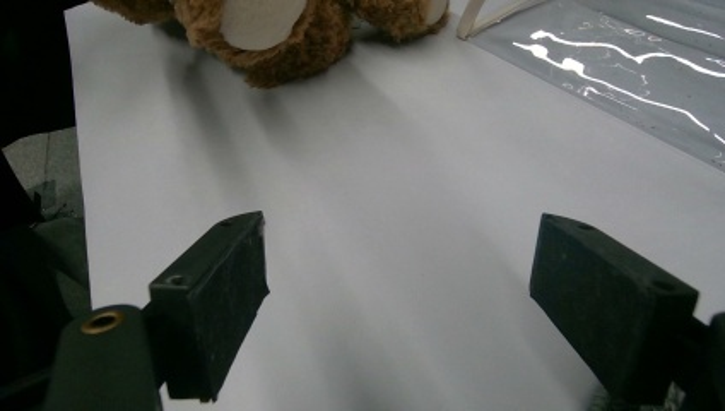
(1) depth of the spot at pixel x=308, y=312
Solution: About 162 mm.
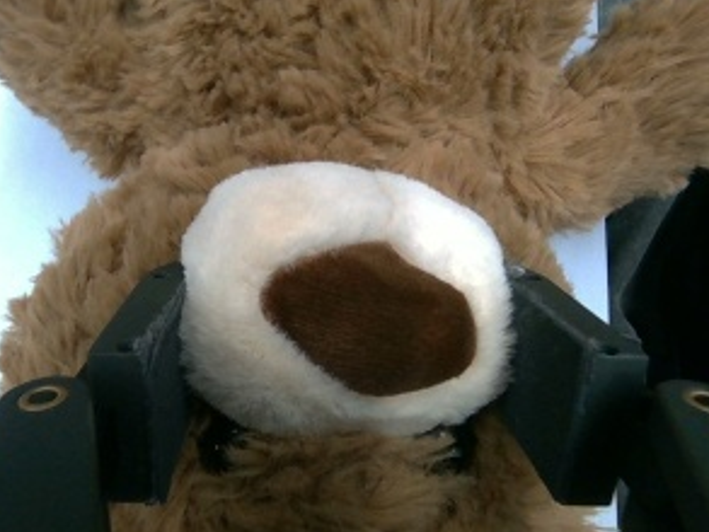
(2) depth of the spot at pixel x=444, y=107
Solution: About 128 mm.
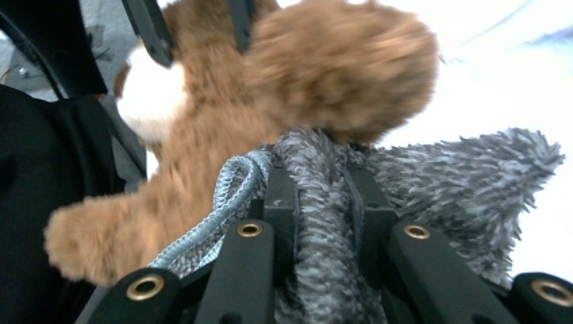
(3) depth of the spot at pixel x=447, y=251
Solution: About 62 mm.
